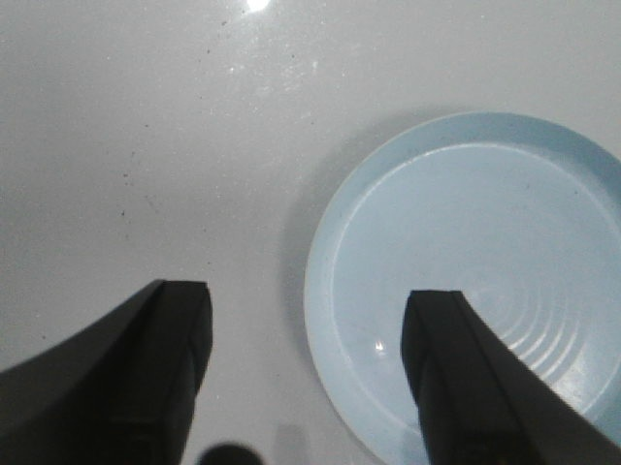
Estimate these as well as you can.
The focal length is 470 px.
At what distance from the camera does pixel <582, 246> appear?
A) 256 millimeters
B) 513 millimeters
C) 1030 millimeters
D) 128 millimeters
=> A)
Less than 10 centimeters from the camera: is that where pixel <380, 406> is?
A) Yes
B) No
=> B)
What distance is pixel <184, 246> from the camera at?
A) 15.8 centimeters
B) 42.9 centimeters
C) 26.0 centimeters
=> C)
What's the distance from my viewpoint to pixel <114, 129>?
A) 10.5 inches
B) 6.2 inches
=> A)
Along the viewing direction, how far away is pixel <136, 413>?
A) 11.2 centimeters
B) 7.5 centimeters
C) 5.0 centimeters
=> B)
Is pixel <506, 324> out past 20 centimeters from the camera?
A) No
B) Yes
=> B)
